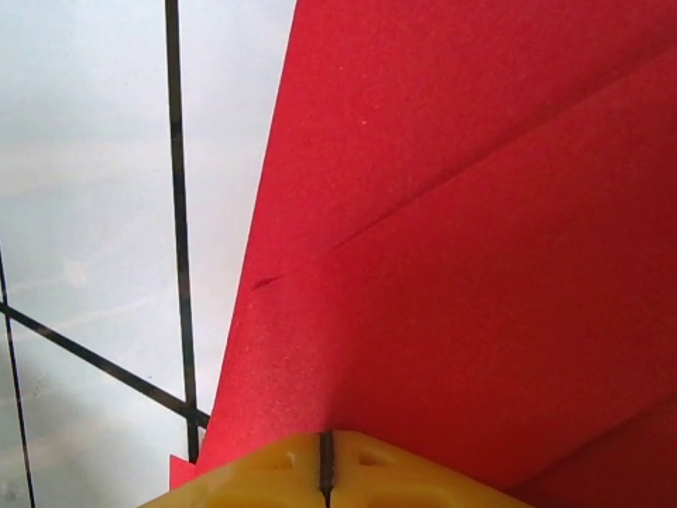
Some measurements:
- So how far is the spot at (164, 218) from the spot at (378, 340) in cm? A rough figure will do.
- 6 cm
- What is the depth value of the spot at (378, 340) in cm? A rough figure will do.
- 8 cm
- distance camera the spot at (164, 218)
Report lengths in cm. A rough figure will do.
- 11 cm
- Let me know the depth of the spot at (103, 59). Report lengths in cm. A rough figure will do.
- 12 cm
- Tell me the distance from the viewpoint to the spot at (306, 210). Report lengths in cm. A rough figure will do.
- 9 cm
